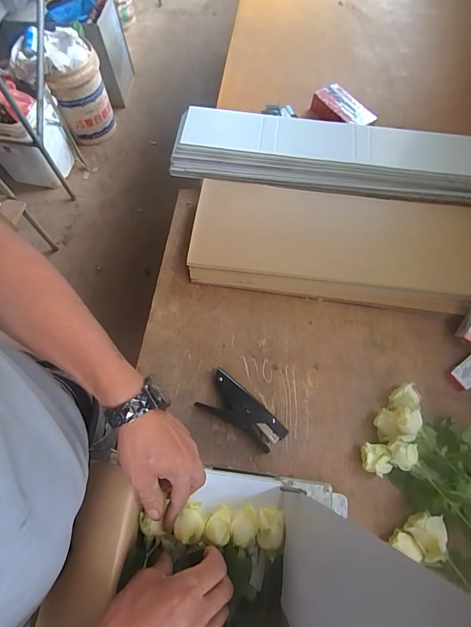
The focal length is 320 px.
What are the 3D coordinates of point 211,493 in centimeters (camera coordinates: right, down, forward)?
(-3.1, 23.4, 41.1)

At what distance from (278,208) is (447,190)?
0.371 meters

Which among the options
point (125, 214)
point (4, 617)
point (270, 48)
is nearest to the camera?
point (4, 617)

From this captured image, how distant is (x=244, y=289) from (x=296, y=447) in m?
0.299

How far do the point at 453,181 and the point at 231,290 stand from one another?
1.748 feet

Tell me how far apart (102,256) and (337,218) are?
3.803ft

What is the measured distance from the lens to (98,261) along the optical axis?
4.883 feet

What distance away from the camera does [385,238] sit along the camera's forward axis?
2.118 ft

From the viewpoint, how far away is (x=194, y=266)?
0.612 m

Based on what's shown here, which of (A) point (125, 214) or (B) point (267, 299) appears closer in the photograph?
(B) point (267, 299)

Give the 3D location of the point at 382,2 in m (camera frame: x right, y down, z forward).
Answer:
(0.450, -0.946, 1.028)

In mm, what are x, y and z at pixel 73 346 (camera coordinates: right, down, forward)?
(-158, 33, 317)

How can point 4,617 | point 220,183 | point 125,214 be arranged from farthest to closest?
point 125,214, point 220,183, point 4,617

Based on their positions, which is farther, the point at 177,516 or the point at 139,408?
the point at 177,516

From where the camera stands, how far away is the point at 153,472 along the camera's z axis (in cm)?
32.2

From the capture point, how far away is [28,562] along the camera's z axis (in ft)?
0.810

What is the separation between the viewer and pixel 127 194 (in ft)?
5.170

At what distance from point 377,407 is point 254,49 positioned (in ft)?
3.248

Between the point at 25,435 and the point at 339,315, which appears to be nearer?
the point at 25,435

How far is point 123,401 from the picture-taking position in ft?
1.037

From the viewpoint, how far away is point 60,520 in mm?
278

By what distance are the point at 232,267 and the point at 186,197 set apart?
218mm

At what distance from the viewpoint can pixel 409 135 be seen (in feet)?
2.410
